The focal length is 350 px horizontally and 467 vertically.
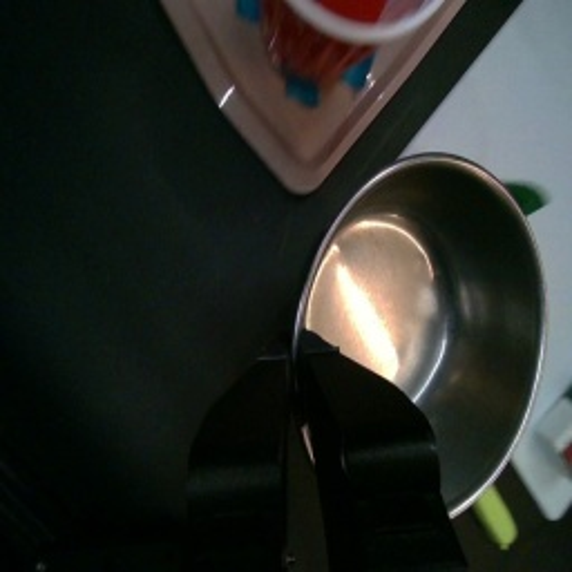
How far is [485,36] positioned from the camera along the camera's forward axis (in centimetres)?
23.3

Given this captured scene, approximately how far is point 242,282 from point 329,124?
94 mm

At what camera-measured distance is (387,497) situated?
0.071 meters

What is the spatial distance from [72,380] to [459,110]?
0.289 metres

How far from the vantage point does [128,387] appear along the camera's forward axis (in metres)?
0.227

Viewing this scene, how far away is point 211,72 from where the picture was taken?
0.210 meters

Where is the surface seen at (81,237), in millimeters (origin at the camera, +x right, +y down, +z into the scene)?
(-126, -23, 212)

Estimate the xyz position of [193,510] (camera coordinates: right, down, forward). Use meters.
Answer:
(-0.019, 0.033, 0.070)

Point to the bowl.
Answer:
(425, 302)

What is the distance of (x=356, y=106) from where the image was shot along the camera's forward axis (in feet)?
0.732

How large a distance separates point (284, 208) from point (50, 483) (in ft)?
0.672

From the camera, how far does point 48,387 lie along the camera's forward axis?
0.220 meters

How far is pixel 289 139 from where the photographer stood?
0.723ft

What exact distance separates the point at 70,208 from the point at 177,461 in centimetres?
13.9

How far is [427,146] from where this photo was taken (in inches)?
9.27
